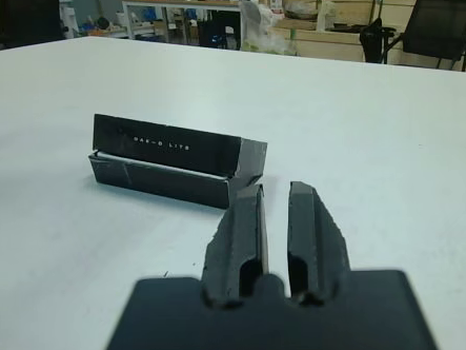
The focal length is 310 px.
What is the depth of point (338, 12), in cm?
243.9
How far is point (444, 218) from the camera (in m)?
0.216
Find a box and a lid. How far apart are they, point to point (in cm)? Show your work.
Box: pixel (156, 181), depth ≈ 22.0 cm
Lid: pixel (167, 144), depth ≈ 21.6 cm
Difference across the image ≈ 2.7 cm
Depth difference = 22.0 − 21.6 = 0.4 cm
Straight-line distance = √(difference across the image² + depth difference²) = √(2.7² + 0.4²) = 2.7 cm
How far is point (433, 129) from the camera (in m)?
0.360
